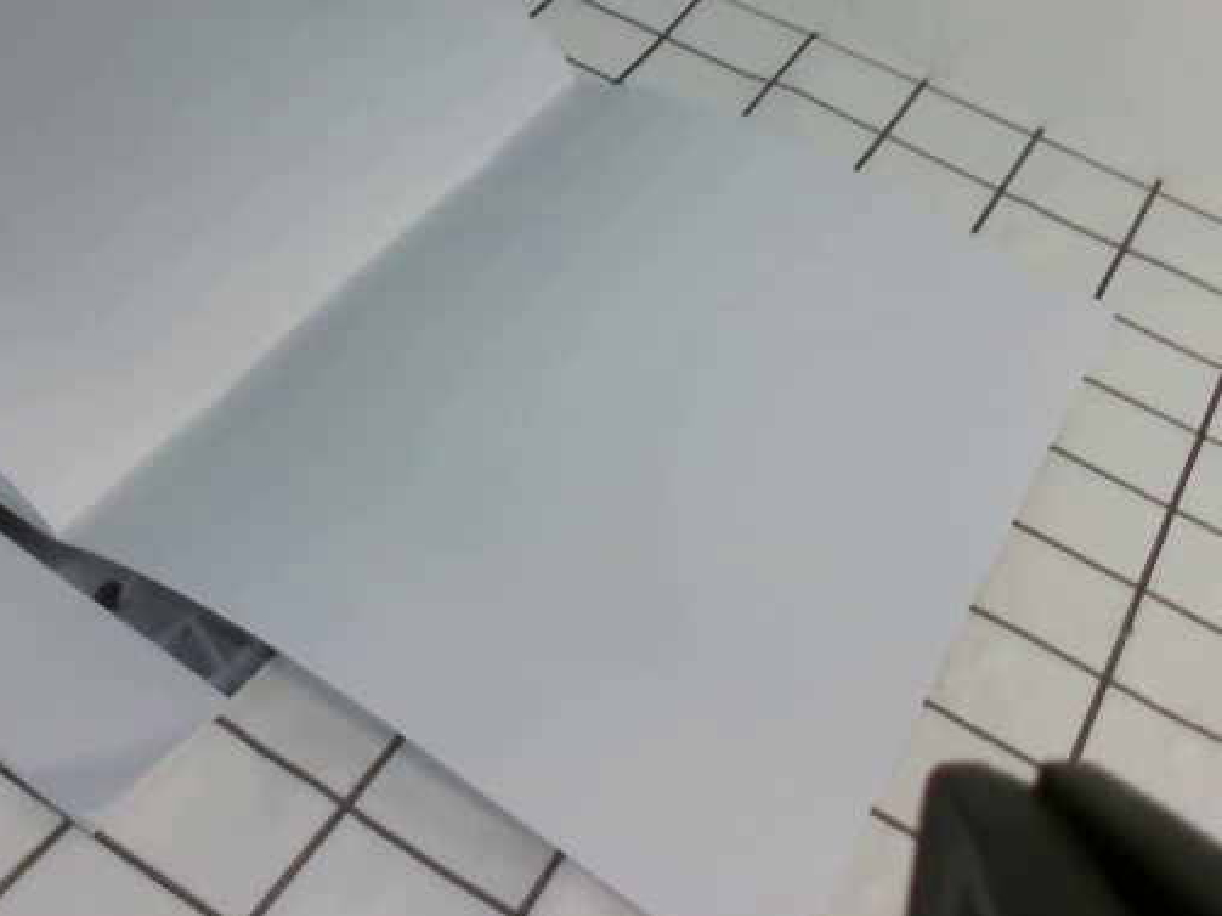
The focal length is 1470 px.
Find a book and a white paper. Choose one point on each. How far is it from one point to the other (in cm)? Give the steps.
Book: pixel (559, 409), depth ~ 44.2 cm
White paper: pixel (630, 489), depth ~ 42.5 cm
Gap across the image ~ 3.1 cm
Depth gap = 44.2 - 42.5 = 1.7 cm
Distance = sqrt(gap across the image**2 + depth gap**2) = sqrt(3.1**2 + 1.7**2) = 3.5 cm
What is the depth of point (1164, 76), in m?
0.556
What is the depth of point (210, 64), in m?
0.527
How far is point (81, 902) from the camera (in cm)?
33.0
